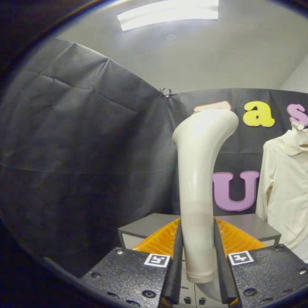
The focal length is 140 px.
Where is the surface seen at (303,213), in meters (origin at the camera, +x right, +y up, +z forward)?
(0.524, -0.264, 0.242)

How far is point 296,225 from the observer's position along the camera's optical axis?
9.39 inches

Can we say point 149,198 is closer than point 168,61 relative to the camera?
Yes

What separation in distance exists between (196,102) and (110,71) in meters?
0.680

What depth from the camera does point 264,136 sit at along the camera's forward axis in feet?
2.215

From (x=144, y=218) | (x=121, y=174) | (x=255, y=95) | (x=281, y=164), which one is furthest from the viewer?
(x=255, y=95)

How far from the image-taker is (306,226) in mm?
208

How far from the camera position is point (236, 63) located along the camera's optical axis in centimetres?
145.0

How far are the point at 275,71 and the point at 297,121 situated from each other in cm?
178.0

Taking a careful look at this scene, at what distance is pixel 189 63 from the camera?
65.85 inches

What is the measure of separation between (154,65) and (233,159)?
6.515 ft

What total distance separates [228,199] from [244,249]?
31.39 inches

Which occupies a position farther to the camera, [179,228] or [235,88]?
[235,88]

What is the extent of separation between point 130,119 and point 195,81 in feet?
6.278

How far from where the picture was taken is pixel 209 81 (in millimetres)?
1941

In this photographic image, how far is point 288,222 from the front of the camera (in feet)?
0.867

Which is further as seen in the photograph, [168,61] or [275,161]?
[168,61]

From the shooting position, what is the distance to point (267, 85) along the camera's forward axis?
1644mm

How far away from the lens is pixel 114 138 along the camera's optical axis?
629 millimetres

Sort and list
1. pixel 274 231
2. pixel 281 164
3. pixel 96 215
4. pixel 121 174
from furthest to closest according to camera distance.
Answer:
pixel 121 174 > pixel 96 215 > pixel 281 164 > pixel 274 231

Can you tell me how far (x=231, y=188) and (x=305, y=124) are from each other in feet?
2.637

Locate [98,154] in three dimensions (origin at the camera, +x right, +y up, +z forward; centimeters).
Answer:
(-23.7, 0.3, 55.6)

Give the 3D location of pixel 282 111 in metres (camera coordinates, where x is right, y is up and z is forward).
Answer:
(0.879, 0.390, 0.649)
